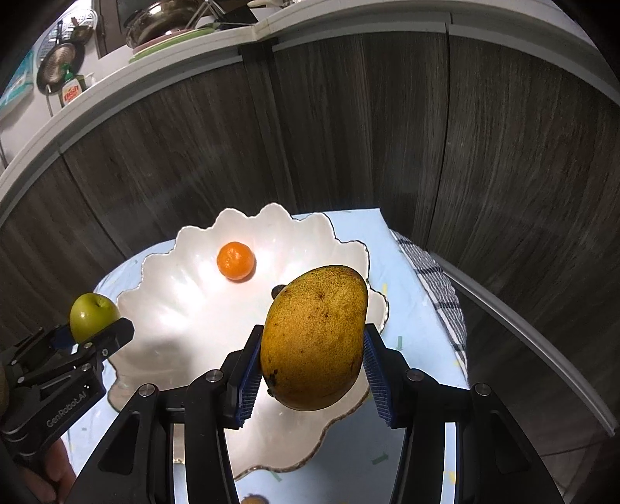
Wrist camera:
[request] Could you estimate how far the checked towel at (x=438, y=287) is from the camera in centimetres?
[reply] 24.8 cm
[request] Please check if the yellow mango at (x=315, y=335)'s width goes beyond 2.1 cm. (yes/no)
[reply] yes
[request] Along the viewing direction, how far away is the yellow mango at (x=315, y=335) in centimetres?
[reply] 9.4 cm
